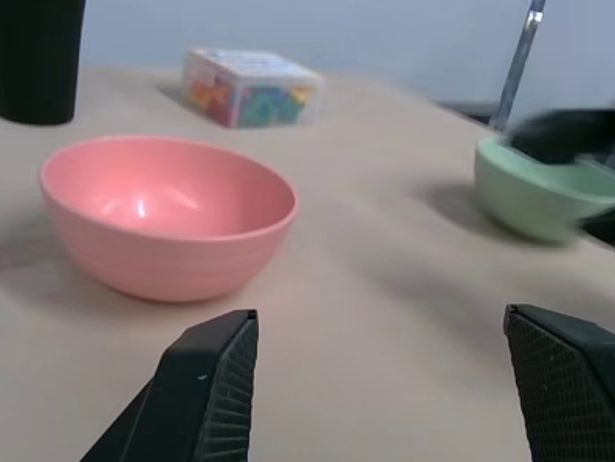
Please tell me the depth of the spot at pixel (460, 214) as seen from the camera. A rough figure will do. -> 53 cm
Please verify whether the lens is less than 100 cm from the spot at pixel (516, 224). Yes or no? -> yes
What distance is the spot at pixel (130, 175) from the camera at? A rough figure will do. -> 38 cm
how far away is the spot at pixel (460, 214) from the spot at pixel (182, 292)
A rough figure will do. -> 30 cm
